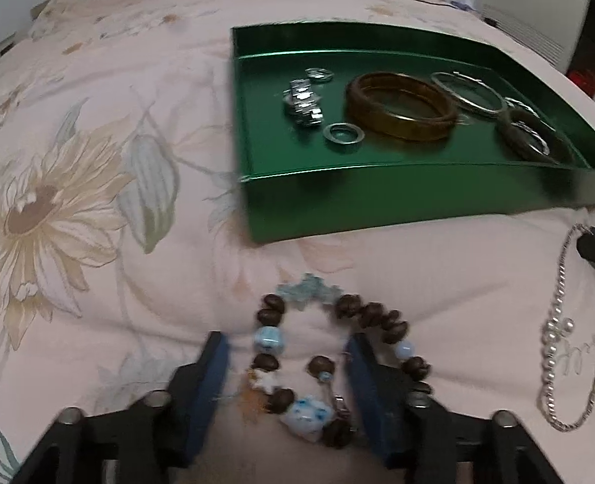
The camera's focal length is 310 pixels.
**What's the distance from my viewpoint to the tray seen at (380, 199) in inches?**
4.4 inches.

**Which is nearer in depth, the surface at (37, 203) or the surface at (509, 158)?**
The surface at (37, 203).

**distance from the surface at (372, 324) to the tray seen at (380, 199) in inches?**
1.8 inches.

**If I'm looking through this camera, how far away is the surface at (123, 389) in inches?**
3.1 inches.

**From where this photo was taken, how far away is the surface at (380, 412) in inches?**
2.5 inches.

